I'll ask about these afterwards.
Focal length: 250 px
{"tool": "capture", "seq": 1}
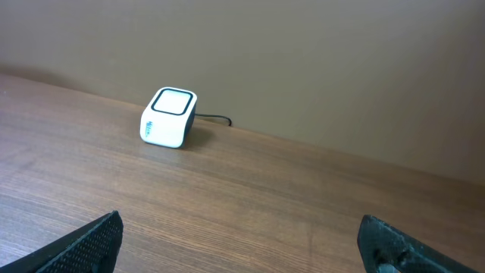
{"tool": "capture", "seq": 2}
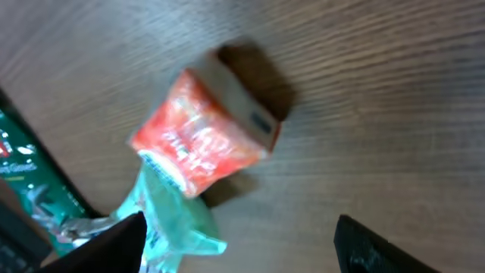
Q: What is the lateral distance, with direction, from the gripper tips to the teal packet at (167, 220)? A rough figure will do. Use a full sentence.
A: Centering the tool tip on the teal packet at (167, 220) calls for a sideways translation of 5cm left.
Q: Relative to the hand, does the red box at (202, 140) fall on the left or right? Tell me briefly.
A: The red box at (202, 140) lies to the gripper's left.
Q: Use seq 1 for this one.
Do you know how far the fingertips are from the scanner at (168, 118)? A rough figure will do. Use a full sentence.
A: The separation between the fingertips and the scanner at (168, 118) measures 42cm.
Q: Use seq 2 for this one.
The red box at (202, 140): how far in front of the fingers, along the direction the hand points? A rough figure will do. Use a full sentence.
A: Measured along the approach axis, the fingertips are short of the red box at (202, 140) by 3cm.
